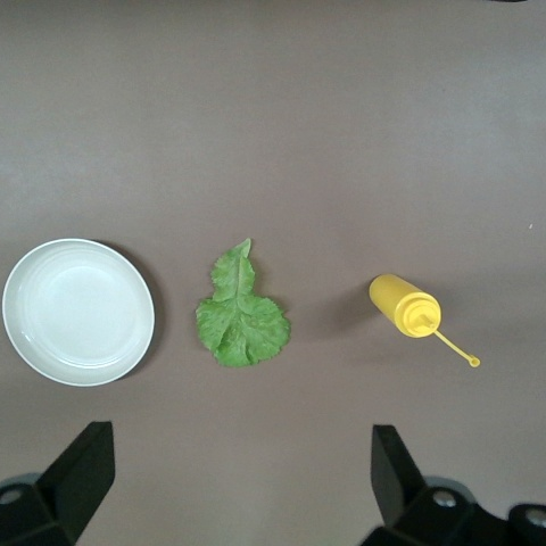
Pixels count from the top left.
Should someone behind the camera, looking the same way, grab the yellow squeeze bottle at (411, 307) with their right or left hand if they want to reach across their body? left
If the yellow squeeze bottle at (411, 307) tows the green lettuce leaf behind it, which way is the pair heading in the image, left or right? right
